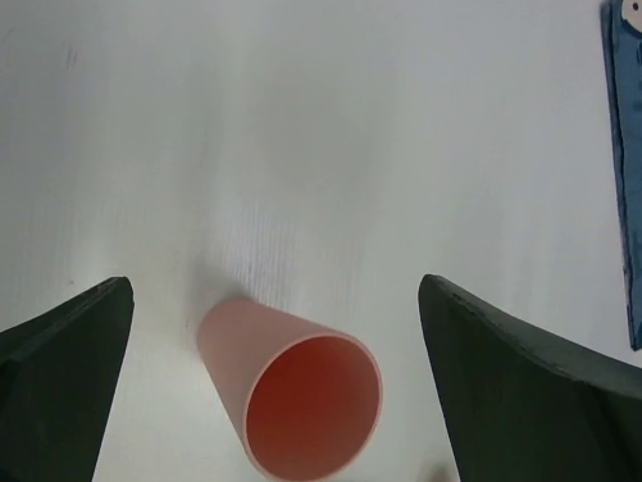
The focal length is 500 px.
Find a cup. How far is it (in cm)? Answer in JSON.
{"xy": [296, 382], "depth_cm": 35.2}
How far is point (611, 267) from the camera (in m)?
0.564
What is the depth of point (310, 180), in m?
0.392
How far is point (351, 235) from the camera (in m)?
0.414
